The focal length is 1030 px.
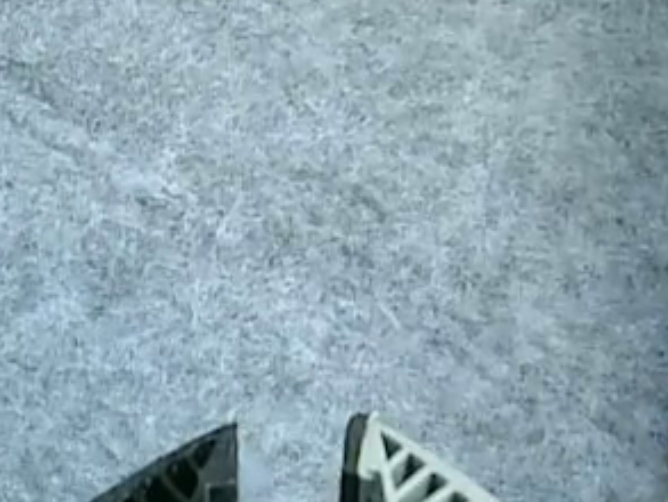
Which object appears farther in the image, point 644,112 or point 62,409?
point 644,112

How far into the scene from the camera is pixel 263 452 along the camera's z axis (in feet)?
0.56

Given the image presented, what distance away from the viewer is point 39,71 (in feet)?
0.62

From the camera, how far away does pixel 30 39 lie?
7.52 inches

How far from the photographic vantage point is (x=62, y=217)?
0.18m

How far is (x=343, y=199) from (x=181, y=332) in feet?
0.13

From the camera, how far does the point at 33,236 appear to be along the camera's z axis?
17.7 cm

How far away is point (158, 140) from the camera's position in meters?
0.19

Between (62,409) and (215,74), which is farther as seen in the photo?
(215,74)

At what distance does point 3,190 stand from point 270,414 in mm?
61

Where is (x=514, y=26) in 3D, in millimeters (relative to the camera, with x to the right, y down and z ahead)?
(37, -46, 215)

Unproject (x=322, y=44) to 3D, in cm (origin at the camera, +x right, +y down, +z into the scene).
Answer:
(-0.2, -4.1, 20.5)

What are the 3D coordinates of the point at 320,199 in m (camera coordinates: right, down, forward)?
(-0.003, -0.010, 0.192)

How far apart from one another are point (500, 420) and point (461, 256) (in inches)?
1.24

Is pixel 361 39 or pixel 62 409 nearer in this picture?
pixel 62 409

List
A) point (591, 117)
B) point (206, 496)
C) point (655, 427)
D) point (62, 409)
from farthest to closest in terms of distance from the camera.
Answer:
point (591, 117)
point (655, 427)
point (62, 409)
point (206, 496)

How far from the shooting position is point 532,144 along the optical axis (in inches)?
8.09

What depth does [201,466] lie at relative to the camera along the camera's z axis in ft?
0.40

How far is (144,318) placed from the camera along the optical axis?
0.577ft

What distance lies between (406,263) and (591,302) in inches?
1.41

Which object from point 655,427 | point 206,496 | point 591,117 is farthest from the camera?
point 591,117

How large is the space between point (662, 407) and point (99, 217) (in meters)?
0.11
